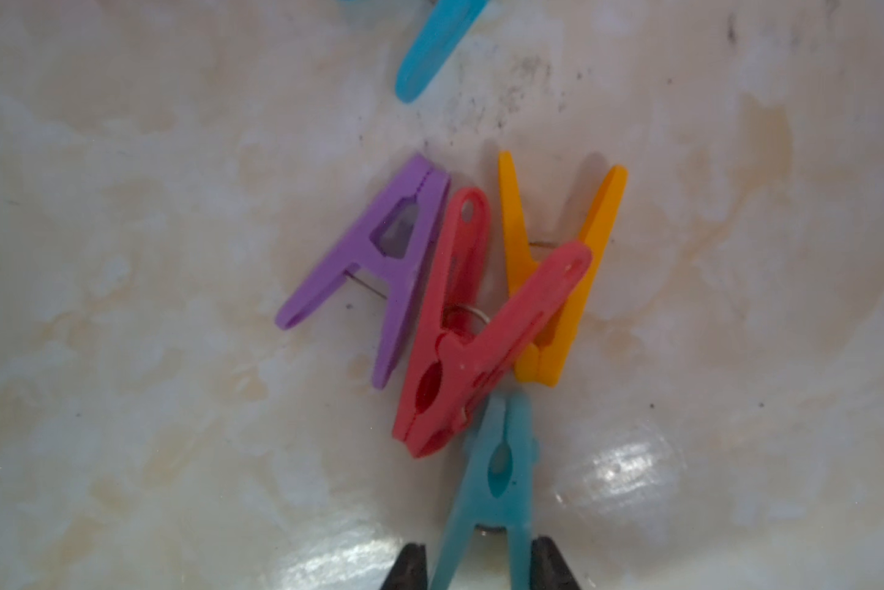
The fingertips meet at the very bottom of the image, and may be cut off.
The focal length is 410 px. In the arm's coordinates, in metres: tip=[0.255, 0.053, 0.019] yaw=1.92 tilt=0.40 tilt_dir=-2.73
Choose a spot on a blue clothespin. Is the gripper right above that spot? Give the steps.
Blue clothespin: pixel (494, 496)
Where the gripper would land: (484, 534)
Offset right in the picture ≈ 0.003 m
Offset up in the picture ≈ 0.015 m
Picture right, in the arm's axes = (cos(yaw), sin(yaw)) = (cos(1.92), sin(1.92)) = (-0.342, 0.940)
Picture up, in the arm's axes = (-sin(yaw), cos(yaw)) = (-0.940, -0.342)
Move = offset right × picture right + offset up × picture up = 0.003 × (-0.342, 0.940) + 0.015 × (-0.940, -0.342) = (-0.015, -0.002) m
Goal = tip + move = (0.255, 0.053) + (-0.015, -0.002) = (0.240, 0.051) m
Length of the move = √((-0.015)² + (-0.002)²) = 0.015 m
Lined up (within 0.02 m)? 0.015 < 0.02, so yes
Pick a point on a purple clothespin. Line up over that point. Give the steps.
Purple clothespin: pixel (421, 182)
Where the gripper would land: (484, 534)
Offset right in the picture ≈ -0.014 m
Offset up in the picture ≈ 0.083 m
Picture right, in the arm's axes = (cos(yaw), sin(yaw)) = (cos(1.92), sin(1.92)) = (-0.342, 0.940)
Picture up, in the arm's axes = (-sin(yaw), cos(yaw)) = (-0.940, -0.342)
Move = offset right × picture right + offset up × picture up = -0.014 × (-0.342, 0.940) + 0.083 × (-0.940, -0.342) = (-0.073, -0.042) m
Goal = tip + move = (0.255, 0.053) + (-0.073, -0.042) = (0.182, 0.011) m
Length of the move = √((-0.073)² + (-0.042)²) = 0.084 m
Lined up before the move (within 0.02 m)? 0.084 ≥ 0.02, so no
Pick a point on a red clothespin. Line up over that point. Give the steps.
Red clothespin: pixel (458, 366)
Where the gripper would land: (484, 534)
Offset right in the picture ≈ -0.005 m
Offset up in the picture ≈ 0.044 m
Picture right, in the arm's axes = (cos(yaw), sin(yaw)) = (cos(1.92), sin(1.92)) = (-0.342, 0.940)
Picture up, in the arm's axes = (-sin(yaw), cos(yaw)) = (-0.940, -0.342)
Move = offset right × picture right + offset up × picture up = -0.005 × (-0.342, 0.940) + 0.044 × (-0.940, -0.342) = (-0.040, -0.020) m
Goal = tip + move = (0.255, 0.053) + (-0.040, -0.020) = (0.215, 0.033) m
Length of the move = √((-0.040)² + (-0.020)²) = 0.045 m
Lined up before the move (within 0.02 m)? 0.045 ≥ 0.02, so no
